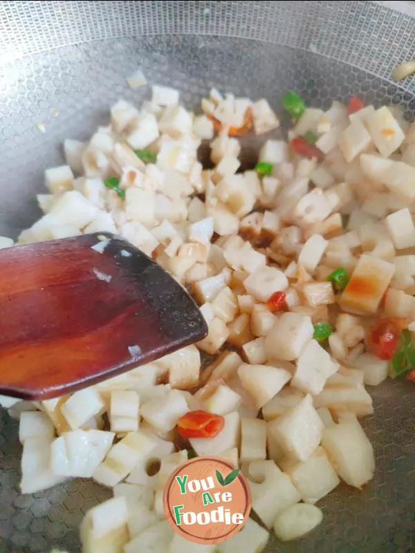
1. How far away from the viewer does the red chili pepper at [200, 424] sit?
Around 30.0 cm.
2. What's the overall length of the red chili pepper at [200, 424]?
I'd guess 1.8 cm.
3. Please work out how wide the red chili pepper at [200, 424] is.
Probably around 1.0 cm.
